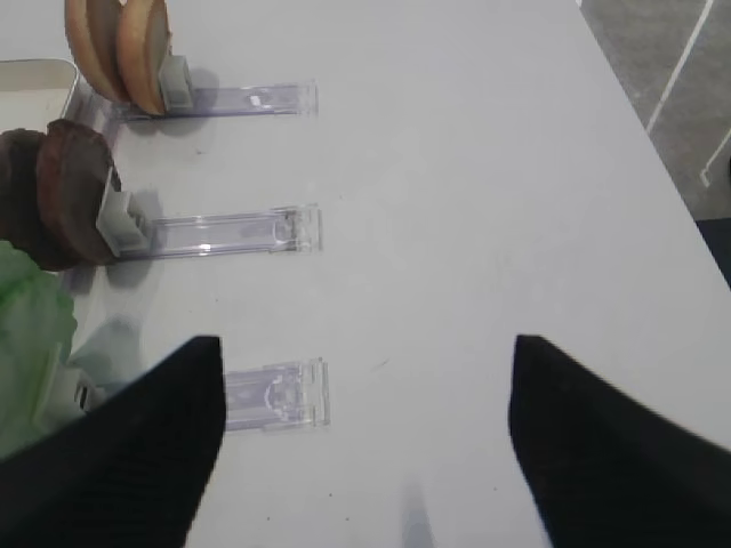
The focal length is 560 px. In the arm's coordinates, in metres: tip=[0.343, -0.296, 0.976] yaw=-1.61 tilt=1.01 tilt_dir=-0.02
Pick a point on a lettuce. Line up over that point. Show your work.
Lettuce: at (29, 343)
Where the gripper would land: (373, 538)
Error right in the image: about -0.144 m
Error up in the image: about 0.059 m
Image right, in the arm's axes = (cos(yaw), sin(yaw)) = (cos(-1.61), sin(-1.61)) = (-0.039, -0.999)
Image up, in the arm's axes = (-sin(yaw), cos(yaw)) = (0.999, -0.039)
Move = error right * image right + error up * image up = -0.144 * (-0.039, -0.999) + 0.059 * (0.999, -0.039) = (0.065, 0.142) m
New position = tip + move = (0.343, -0.296) + (0.065, 0.142) = (0.408, -0.154) m
Length of the move = sqrt(0.065^2 + 0.142^2) = 0.156 m
Already lined up (within 0.02 m)? 0.156 >= 0.02, so no
